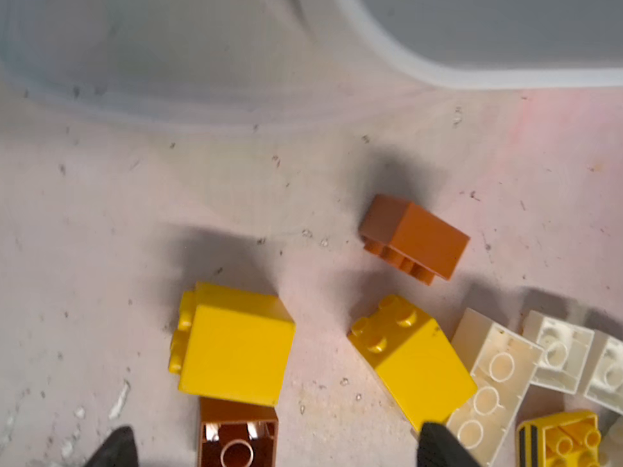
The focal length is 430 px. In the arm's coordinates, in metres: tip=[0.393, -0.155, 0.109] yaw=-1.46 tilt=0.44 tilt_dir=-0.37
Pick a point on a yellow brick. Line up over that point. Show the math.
Yellow brick: pixel (234, 333)
Spot straight below the gripper: (231, 324)
Error right in the image: about 0.001 m
Error up in the image: about -0.004 m
Image right, in the arm's axes = (cos(yaw), sin(yaw)) = (cos(-1.46), sin(-1.46)) = (0.111, -0.994)
Image up, in the arm's axes = (-sin(yaw), cos(yaw)) = (0.994, 0.111)
Move = error right * image right + error up * image up = 0.001 * (0.111, -0.994) + (-0.004) * (0.994, 0.111) = (-0.004, -0.001) m
Target = tip + move = (0.393, -0.155) + (-0.004, -0.001) = (0.389, -0.156) m
Length of the move = sqrt((-0.004)^2 + (-0.001)^2) = 0.004 m
Lined up already (within 0.02 m)? 0.004 < 0.02, so yes
